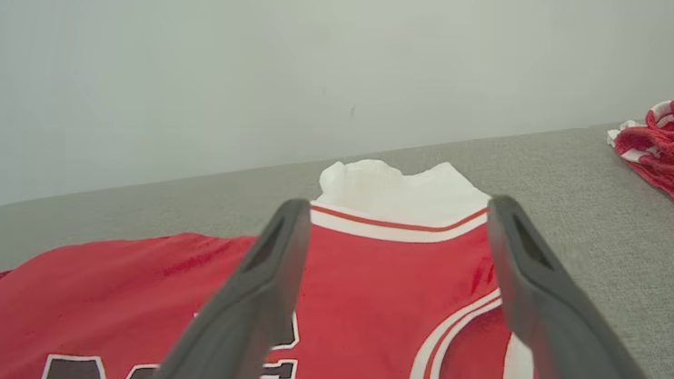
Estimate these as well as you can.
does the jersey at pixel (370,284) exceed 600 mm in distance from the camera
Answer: no
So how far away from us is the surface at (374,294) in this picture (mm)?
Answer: 269 mm
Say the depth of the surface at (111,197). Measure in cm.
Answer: 55.2 cm
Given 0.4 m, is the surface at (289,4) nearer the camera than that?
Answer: no
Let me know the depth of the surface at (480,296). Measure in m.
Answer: 0.237 m
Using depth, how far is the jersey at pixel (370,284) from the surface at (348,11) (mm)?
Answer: 436 mm
